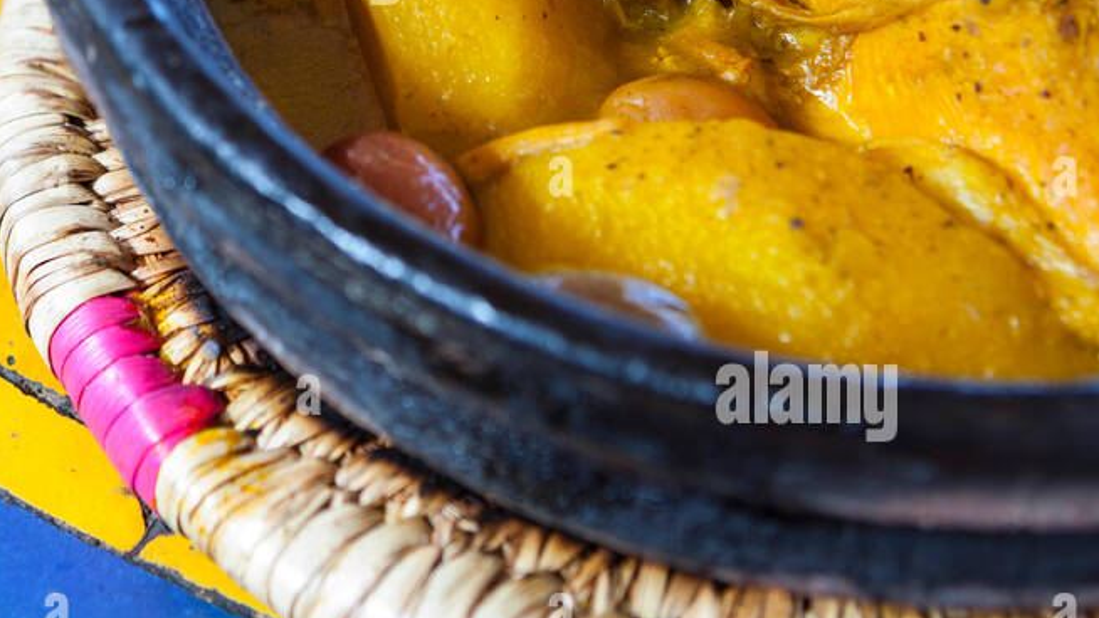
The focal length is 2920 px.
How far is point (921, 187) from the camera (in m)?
0.37
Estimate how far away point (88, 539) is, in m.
0.39
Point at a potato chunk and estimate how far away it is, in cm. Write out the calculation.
Pixel: (772, 246)
Opposite edges: (462, 158), (1096, 360)
Size in the image = √((1096 - 462)² + (360 - 158)²) = 665 px
Physical size ≈ 8.2 cm
Distance = focal length × physical size / size in the image = 2920 × 8.2 / 665 = 36.0 cm
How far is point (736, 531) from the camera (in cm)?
34.1
